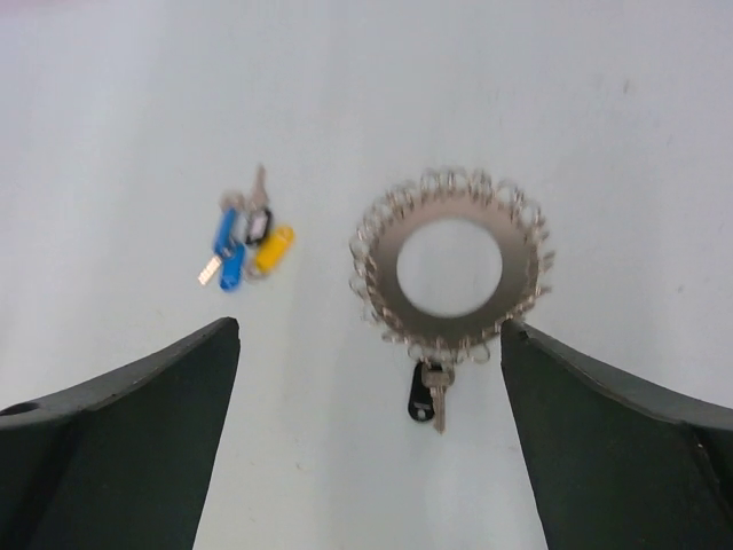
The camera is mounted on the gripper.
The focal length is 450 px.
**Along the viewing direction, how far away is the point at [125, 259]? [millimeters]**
455

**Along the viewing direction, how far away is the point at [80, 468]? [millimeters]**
69

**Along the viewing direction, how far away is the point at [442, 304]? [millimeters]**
359

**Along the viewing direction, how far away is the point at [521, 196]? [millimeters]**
371

